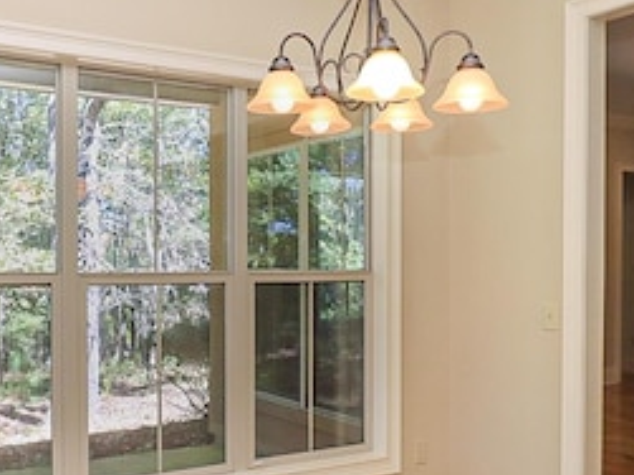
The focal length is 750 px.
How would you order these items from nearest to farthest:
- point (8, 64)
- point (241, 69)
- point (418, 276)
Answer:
point (8, 64) → point (241, 69) → point (418, 276)

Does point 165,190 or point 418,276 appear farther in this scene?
point 418,276

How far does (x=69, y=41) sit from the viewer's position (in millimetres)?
2797

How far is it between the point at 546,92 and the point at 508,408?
4.74 feet

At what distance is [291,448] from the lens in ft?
11.3

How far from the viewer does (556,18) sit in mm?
3542

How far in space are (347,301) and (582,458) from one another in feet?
3.98

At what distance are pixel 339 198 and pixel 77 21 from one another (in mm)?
1469

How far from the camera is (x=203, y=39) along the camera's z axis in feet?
10.4

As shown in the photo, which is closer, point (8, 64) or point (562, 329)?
point (8, 64)

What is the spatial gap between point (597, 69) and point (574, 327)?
43.4 inches

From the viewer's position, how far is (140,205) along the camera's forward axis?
3038mm

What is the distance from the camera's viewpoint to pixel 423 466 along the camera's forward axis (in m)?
3.80

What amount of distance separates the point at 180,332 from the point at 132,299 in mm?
267

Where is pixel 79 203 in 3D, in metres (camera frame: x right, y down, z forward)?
(-0.94, -0.13, 2.87)

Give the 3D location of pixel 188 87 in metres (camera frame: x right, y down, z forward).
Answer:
(-0.56, -0.63, 3.21)

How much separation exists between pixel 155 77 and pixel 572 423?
229cm

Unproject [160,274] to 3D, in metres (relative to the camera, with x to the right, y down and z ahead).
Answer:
(-0.66, 0.16, 3.06)

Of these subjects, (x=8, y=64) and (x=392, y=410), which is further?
(x=392, y=410)

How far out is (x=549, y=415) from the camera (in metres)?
3.47

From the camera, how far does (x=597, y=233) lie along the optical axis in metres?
3.43

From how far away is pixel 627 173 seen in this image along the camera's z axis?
9148 millimetres

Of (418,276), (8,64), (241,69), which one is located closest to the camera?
(8,64)
